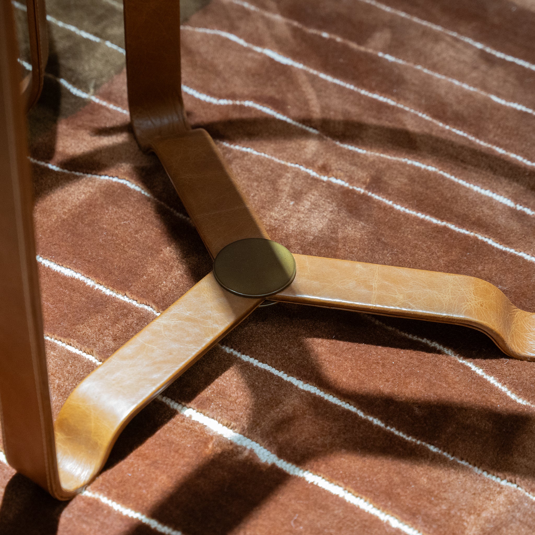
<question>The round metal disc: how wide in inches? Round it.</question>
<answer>3 in</answer>
